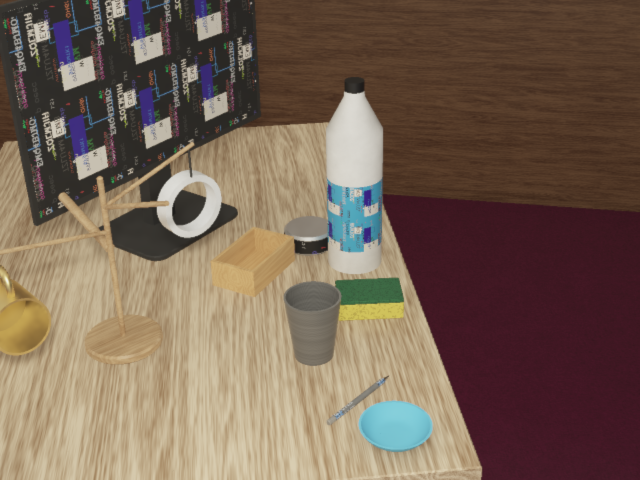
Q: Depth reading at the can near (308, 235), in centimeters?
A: around 153 cm
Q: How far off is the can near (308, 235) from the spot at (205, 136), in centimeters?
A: around 29 cm
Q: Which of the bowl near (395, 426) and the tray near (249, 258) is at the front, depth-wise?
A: the bowl
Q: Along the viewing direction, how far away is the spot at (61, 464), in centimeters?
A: around 111 cm
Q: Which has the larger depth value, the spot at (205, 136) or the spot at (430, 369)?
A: the spot at (205, 136)
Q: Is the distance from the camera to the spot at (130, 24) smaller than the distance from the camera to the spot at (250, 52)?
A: yes
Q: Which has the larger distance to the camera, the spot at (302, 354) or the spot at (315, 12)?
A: the spot at (315, 12)
